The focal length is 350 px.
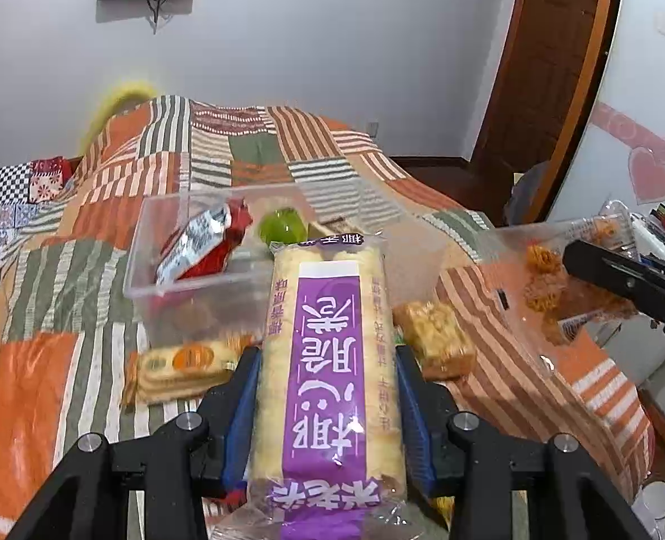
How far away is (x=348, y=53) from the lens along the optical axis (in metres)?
1.505

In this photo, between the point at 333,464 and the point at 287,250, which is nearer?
the point at 333,464

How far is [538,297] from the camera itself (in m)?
0.155

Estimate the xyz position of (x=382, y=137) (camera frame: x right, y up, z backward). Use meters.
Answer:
(0.304, 0.796, -1.965)

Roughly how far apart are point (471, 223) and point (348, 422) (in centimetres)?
42.7

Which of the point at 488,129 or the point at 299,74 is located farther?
the point at 488,129

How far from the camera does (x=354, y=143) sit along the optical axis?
73.3 cm

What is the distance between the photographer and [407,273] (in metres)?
0.290

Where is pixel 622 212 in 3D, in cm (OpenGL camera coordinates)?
(15.2, 3.0, -13.2)

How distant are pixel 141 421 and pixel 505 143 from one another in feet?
7.715

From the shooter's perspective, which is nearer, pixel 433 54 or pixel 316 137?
pixel 316 137

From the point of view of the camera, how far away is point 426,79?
5.871 feet

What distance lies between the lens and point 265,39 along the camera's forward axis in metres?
1.290

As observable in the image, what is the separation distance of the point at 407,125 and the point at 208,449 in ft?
7.139

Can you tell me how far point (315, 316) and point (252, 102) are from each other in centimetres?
163.2

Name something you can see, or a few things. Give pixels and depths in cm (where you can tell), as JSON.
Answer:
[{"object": "red-and-silver wrapper", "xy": [205, 248], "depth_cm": 24.7}, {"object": "clear rectangular plastic box", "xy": [194, 293]}]

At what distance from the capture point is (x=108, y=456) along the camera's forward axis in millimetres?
61

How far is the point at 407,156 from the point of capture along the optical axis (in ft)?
7.052
